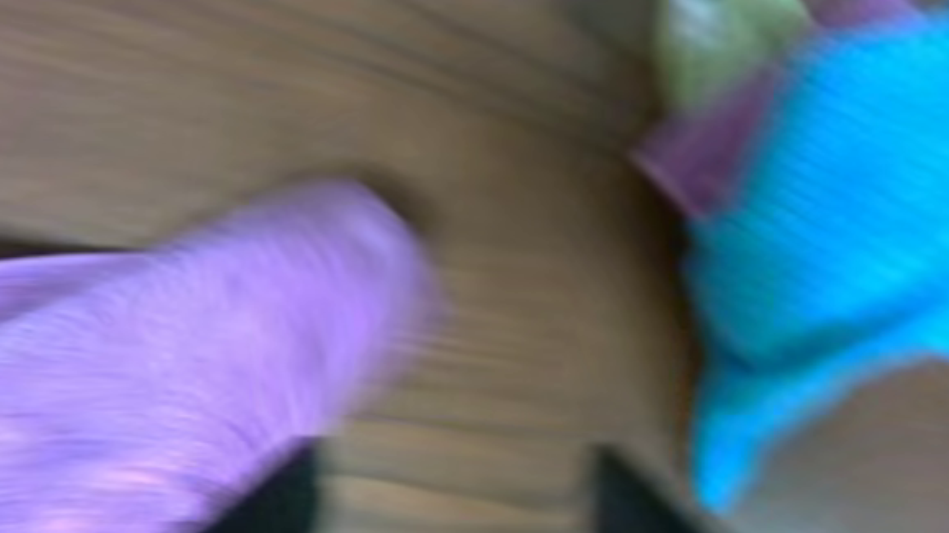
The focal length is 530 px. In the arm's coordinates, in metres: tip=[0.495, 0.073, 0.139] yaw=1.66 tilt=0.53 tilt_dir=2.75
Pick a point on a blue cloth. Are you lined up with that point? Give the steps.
Blue cloth: pixel (836, 266)
Going straight down, the gripper lands at: (368, 379)
Error right in the image ~ 0.177 m
Error up in the image ~ 0.049 m
Image right, in the arm's axes = (cos(yaw), sin(yaw)) = (cos(1.66), sin(1.66)) = (-0.089, 0.996)
Image up, in the arm's axes = (-sin(yaw), cos(yaw)) = (-0.996, -0.089)
Move = error right * image right + error up * image up = 0.177 * (-0.089, 0.996) + 0.049 * (-0.996, -0.089) = (-0.065, 0.172) m
Goal = tip + move = (0.495, 0.073) + (-0.065, 0.172) = (0.430, 0.245) m
Length of the move = sqrt((-0.065)**2 + 0.172**2) = 0.184 m
Lined up (within 0.02 m)? 0.184 >= 0.02, so no
